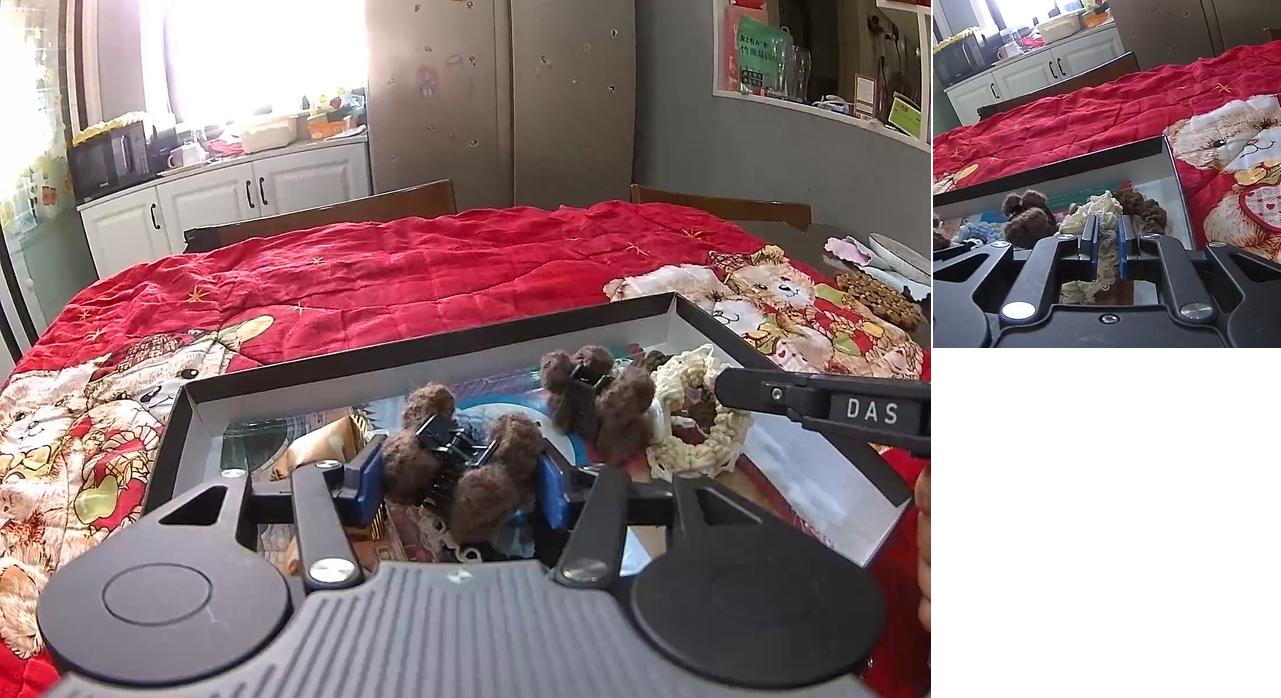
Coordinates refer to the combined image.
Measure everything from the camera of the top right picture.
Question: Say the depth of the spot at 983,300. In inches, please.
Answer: approximately 2.6 in

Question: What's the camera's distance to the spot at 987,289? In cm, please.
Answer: approximately 6.9 cm

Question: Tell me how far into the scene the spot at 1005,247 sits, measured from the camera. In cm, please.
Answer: approximately 8.7 cm

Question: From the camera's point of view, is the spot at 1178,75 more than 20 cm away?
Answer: yes

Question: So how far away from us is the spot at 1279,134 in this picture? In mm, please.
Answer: approximately 251 mm

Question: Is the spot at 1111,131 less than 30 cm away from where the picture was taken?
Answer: no

